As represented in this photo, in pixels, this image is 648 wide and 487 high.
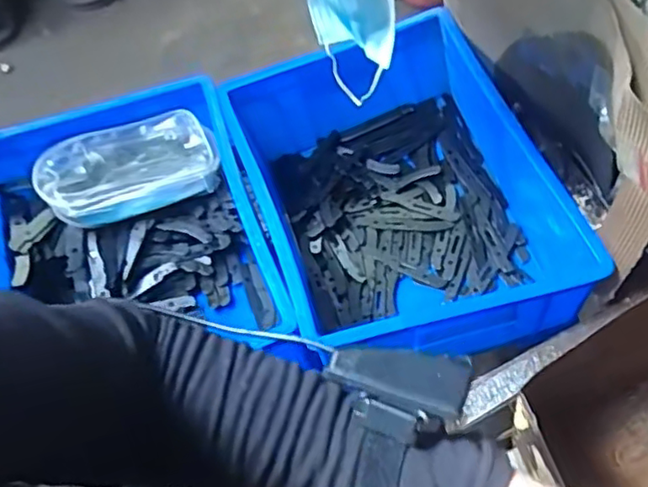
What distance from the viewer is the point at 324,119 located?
834 millimetres

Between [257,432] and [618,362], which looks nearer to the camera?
[257,432]

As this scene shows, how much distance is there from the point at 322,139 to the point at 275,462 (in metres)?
0.61

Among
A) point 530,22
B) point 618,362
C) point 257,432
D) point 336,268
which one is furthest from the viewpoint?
point 336,268

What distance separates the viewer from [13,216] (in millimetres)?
812

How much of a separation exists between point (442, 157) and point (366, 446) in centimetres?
57.3

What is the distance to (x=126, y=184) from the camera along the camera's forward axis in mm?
766

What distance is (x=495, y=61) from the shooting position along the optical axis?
2.363 feet

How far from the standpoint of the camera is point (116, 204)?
0.76 meters

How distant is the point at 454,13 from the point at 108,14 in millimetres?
1579

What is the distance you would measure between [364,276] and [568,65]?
1.037ft

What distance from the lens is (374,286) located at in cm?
72.9

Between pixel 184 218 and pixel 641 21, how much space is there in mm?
540

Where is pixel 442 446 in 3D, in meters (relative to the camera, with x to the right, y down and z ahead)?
(0.059, 0.101, 0.297)

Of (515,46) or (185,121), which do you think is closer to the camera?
(515,46)

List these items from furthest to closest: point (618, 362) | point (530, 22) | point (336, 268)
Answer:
point (336, 268) → point (530, 22) → point (618, 362)

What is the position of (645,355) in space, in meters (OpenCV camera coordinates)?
(0.300, 0.103, 0.533)

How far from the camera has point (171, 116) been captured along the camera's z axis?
811mm

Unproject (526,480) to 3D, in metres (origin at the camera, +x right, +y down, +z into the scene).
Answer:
(0.099, 0.116, 0.284)

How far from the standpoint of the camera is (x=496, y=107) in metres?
0.67

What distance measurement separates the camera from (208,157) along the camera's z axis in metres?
0.79

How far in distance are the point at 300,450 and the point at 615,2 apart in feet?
1.38
